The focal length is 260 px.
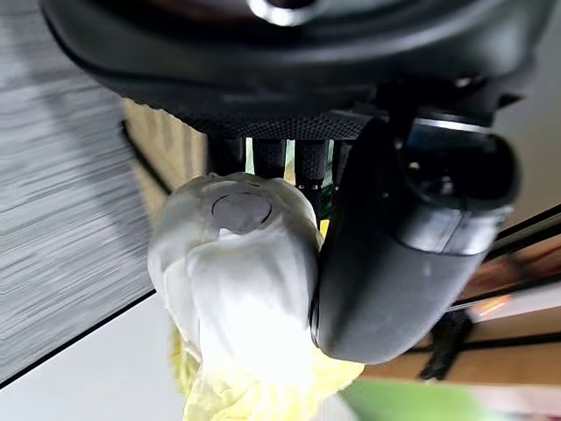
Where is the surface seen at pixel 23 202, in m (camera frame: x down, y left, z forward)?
(-0.075, 0.972, 0.942)

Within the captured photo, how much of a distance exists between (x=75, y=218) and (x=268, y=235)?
1469mm

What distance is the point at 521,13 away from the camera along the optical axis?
0.043 m

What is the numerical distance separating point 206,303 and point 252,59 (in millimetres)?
55

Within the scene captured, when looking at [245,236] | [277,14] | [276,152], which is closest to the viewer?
[277,14]

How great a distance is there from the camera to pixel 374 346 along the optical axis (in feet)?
0.253

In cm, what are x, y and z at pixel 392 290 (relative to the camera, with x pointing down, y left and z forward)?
(1.6, -2.3, 6.1)

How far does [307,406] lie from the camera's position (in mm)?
115

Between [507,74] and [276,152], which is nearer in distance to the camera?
[507,74]

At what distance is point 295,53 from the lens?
4.5 centimetres

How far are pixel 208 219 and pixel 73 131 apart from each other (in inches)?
43.92

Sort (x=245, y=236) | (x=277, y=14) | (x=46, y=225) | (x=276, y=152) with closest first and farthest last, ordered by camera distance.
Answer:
(x=277, y=14), (x=245, y=236), (x=276, y=152), (x=46, y=225)

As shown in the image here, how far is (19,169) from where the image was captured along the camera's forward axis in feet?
2.798

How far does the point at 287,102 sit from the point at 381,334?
6.4 cm

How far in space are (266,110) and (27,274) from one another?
172.6cm

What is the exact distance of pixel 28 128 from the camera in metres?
0.783

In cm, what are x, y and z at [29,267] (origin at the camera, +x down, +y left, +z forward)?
(20.6, 121.6, 120.9)

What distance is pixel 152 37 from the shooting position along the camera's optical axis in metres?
0.045

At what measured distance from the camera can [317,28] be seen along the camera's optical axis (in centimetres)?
4.3

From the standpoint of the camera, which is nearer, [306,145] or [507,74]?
[507,74]

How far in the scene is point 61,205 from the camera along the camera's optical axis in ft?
3.498
